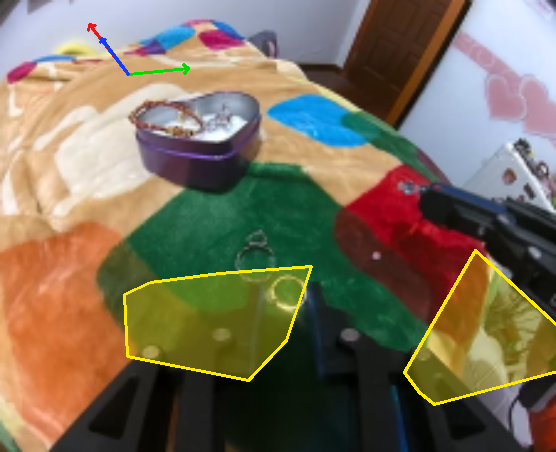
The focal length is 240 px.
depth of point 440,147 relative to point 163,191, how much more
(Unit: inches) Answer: 29.0 in.
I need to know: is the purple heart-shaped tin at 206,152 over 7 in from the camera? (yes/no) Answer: No.
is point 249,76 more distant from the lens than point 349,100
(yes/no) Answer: No.
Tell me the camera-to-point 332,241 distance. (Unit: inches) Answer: 5.6 in.
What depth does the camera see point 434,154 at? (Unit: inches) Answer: 36.5 in.
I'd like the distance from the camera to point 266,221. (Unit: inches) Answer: 5.6 in.
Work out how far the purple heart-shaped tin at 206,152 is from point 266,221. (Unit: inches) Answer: 2.1 in.
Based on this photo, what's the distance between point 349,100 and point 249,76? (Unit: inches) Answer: 62.3 in.
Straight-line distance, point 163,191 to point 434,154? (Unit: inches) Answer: 46.9 in.
